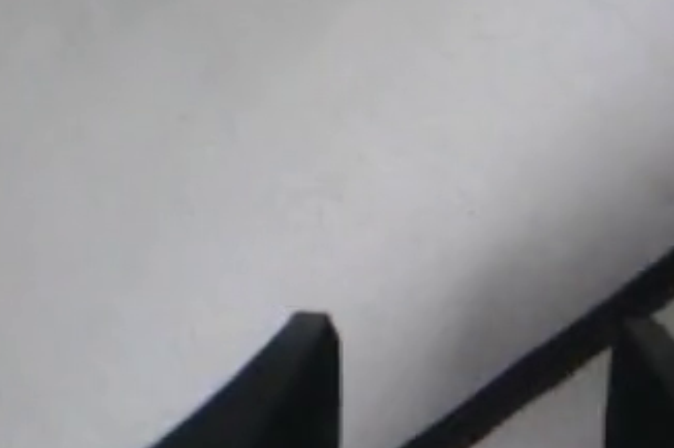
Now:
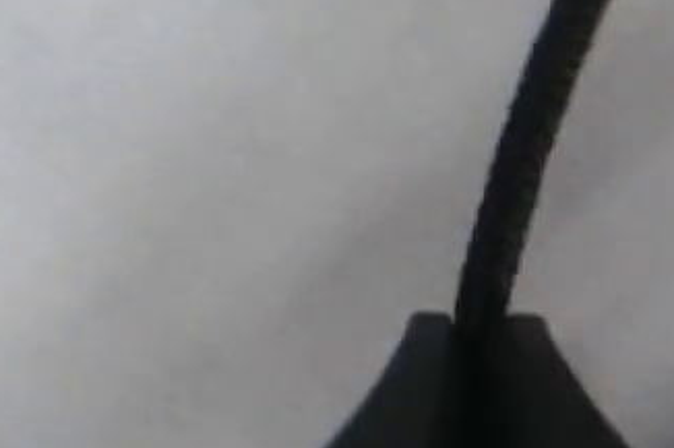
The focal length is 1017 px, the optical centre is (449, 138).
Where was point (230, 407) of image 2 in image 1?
hidden
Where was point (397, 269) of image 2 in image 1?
out of view
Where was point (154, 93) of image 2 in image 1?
[582, 130]
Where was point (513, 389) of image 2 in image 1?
on the gripper
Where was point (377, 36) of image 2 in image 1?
out of view
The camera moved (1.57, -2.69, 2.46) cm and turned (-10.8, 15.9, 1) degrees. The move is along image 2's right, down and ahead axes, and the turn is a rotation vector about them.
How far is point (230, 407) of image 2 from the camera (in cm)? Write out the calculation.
Match in image 1: hidden, so can't triangulate
Depth ≈ 15.2 cm
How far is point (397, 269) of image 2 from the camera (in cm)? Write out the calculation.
Match in image 1: out of view, so can't triangulate
Depth ≈ 15.0 cm
